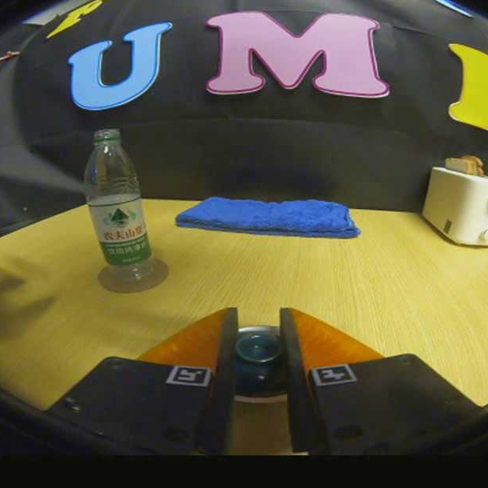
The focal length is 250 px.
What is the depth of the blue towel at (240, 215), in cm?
54.8
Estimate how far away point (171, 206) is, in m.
0.681
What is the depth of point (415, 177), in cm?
56.4
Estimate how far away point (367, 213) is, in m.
0.621
